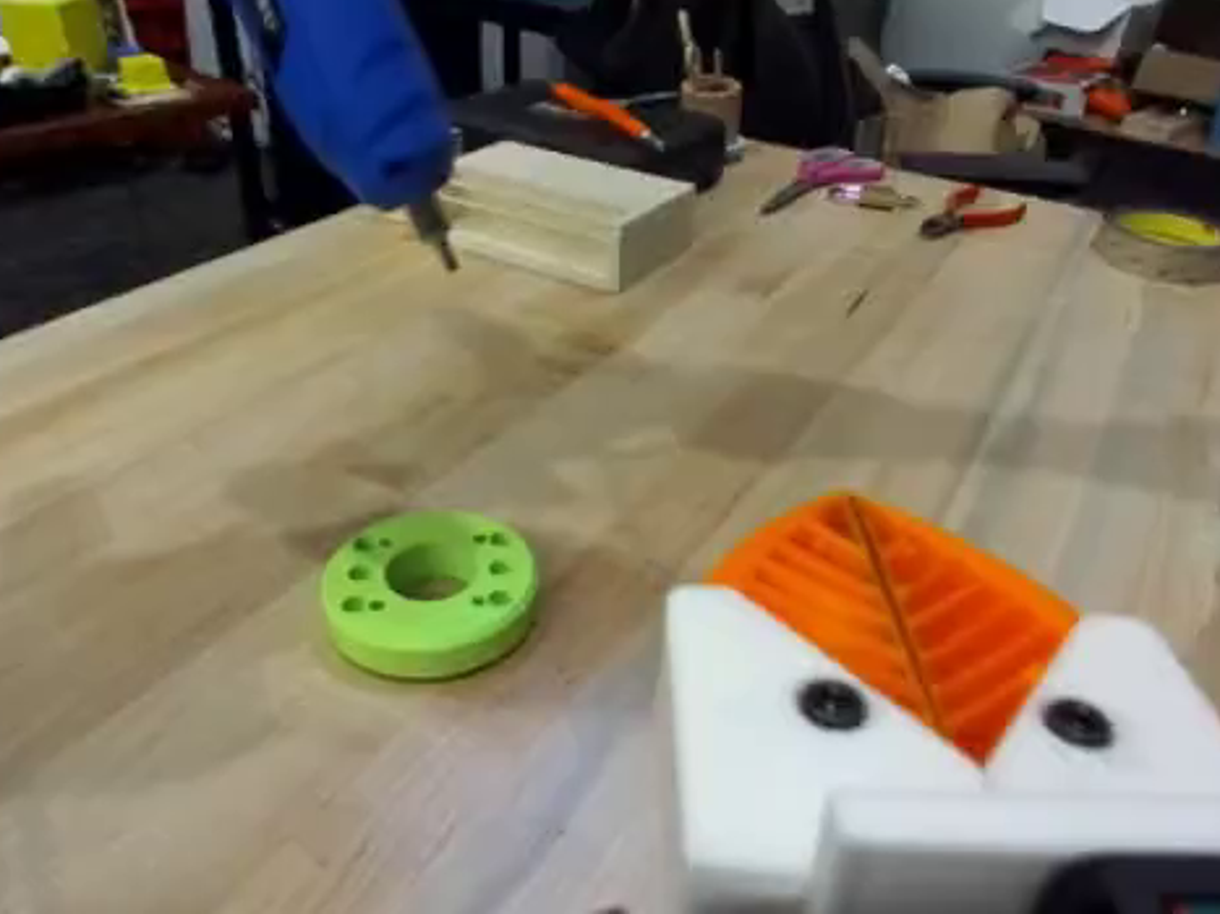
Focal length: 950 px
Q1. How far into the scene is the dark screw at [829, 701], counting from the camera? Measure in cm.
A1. It's about 11.6 centimetres away.

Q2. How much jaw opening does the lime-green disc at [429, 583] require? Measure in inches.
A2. Around 3.3 inches across.

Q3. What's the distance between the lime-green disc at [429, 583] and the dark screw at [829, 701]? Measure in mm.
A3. My estimate is 315 millimetres.

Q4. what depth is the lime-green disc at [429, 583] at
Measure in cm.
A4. Looks like 41.1 centimetres.

